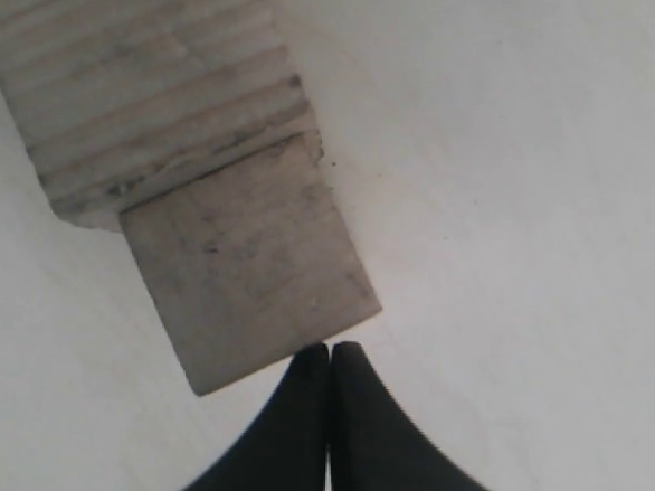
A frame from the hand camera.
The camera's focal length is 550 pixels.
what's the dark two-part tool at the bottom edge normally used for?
It's used for grasping and holding objects.

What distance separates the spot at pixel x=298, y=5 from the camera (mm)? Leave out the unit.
143

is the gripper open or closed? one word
Closed

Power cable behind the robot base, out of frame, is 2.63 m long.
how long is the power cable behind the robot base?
2.63 m

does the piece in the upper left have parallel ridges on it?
Yes, it does.

